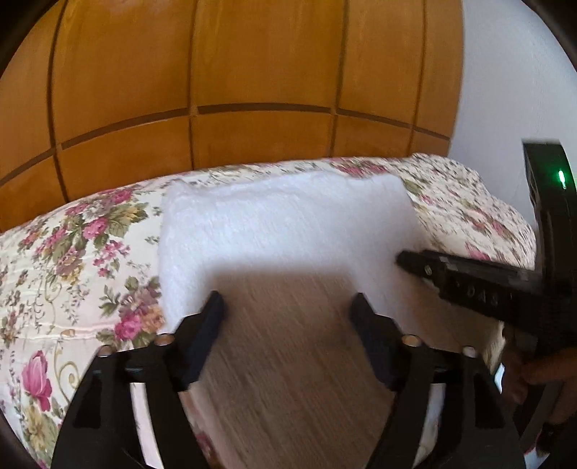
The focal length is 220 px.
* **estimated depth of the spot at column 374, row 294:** 14.5 centimetres
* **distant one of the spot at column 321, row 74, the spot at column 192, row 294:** the spot at column 321, row 74
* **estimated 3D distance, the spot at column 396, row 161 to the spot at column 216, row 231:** 69.1 centimetres
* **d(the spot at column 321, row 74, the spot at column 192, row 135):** 37.6 centimetres
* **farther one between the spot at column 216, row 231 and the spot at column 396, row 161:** the spot at column 396, row 161
